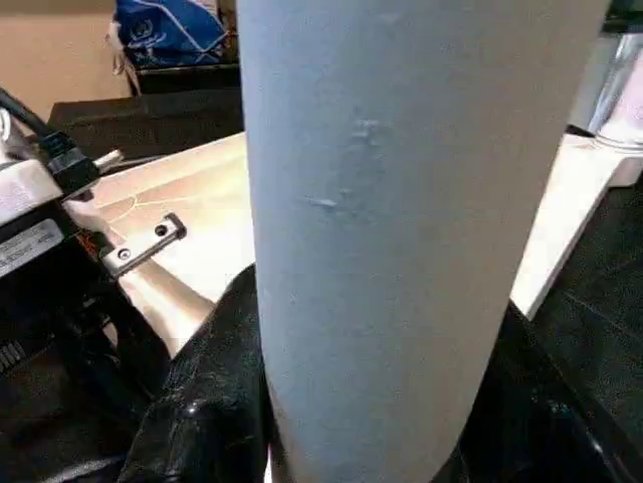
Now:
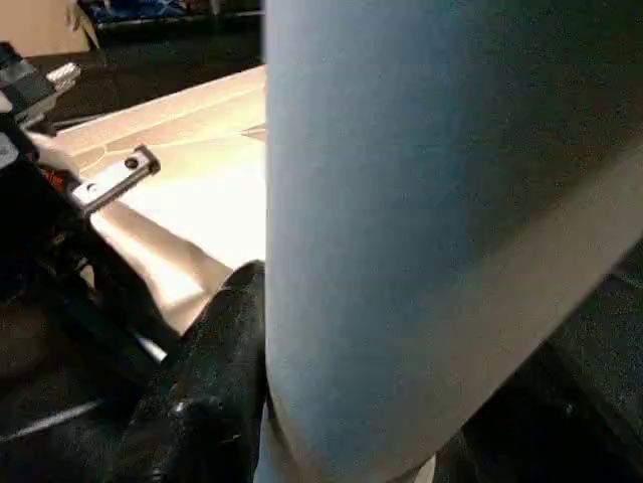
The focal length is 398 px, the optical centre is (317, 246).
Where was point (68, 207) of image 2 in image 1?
[100, 273]
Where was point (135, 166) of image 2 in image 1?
[164, 233]
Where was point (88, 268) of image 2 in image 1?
[111, 325]
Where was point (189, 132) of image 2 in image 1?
[215, 184]
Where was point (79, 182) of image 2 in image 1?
[111, 247]
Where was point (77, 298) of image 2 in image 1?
[98, 360]
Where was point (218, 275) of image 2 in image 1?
hidden
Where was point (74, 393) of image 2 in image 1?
[87, 452]
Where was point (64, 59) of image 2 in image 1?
[107, 106]
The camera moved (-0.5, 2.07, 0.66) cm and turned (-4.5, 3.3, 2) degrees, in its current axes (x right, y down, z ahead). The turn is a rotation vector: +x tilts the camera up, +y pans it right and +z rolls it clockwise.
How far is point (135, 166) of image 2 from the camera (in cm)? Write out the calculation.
In image 1: (164, 233)
Lens distortion: small
With the camera's turn undone = (164, 233) rotated by (4.5, -3.3, -2) degrees = (135, 207)
Disparity in y = 207 - 166 = 41 px
Pixels from centre = 207 - 246 = -39 px
Depth = (focal length * move down - pixels from centre * move ahead) / disparity = (398 * 2.07 - (-39) * 0.66) / 41 = (823.86 - (-25.74)) / 41 = 849.6 / 41 = 20.7 cm
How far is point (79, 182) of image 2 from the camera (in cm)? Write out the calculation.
In image 1: (111, 247)
Lens distortion: small
With the camera's turn undone = (111, 247) rotated by (4.5, -3.3, -2) degrees = (80, 223)
Disparity in y = 223 - 182 = 41 px
Pixels from centre = 223 - 246 = -23 px
Depth = (focal length * move down - pixels from centre * move ahead) / disparity = (398 * 2.07 - (-23) * 0.66) / 41 = (823.86 - (-15.18)) / 41 = 839.04 / 41 = 20.5 cm
